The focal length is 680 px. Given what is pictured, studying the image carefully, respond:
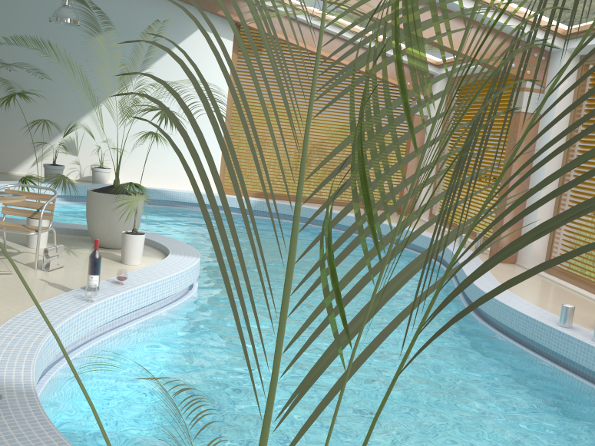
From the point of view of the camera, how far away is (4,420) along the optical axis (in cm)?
316

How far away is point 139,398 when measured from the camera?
441cm

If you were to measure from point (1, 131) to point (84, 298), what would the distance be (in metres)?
9.98

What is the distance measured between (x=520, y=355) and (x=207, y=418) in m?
3.45

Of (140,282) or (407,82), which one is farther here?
(407,82)

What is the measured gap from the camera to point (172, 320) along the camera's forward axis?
6.19 m

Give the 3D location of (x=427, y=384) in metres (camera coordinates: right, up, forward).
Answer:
(1.01, -1.26, 5.38)

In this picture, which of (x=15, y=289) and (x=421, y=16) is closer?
(x=15, y=289)

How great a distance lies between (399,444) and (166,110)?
3.71m

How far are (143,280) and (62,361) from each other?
1408 mm

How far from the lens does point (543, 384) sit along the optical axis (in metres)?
5.72

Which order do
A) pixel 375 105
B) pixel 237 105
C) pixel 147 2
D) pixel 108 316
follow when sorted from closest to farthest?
pixel 375 105 < pixel 237 105 < pixel 108 316 < pixel 147 2

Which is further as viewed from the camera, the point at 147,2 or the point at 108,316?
the point at 147,2

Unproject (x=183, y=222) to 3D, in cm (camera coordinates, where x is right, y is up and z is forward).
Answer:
(-203, 1, 1205)

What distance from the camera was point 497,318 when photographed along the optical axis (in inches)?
283

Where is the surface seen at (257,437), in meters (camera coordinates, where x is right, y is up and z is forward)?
(-0.24, -1.29, 4.08)

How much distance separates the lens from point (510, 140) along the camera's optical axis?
10.1 m

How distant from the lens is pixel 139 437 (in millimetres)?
3880

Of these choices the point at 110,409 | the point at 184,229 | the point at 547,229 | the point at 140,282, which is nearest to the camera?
the point at 547,229

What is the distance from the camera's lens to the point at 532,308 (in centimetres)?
699

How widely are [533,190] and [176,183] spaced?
46.9 feet

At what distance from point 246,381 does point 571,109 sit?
461 cm

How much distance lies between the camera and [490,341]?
6.83m
